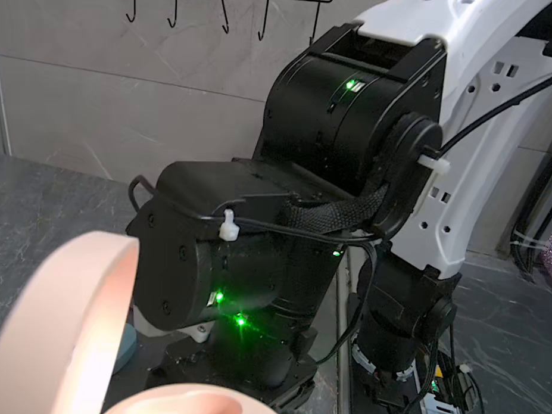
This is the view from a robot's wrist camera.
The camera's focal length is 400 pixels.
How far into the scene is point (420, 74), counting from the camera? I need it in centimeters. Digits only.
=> 20.3
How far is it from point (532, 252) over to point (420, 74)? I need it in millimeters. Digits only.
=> 659
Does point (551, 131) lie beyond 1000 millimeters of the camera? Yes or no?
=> No.
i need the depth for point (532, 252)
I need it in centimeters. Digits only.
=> 75.2
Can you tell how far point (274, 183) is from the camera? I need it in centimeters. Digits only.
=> 19.3
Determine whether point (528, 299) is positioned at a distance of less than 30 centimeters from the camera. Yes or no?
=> No.
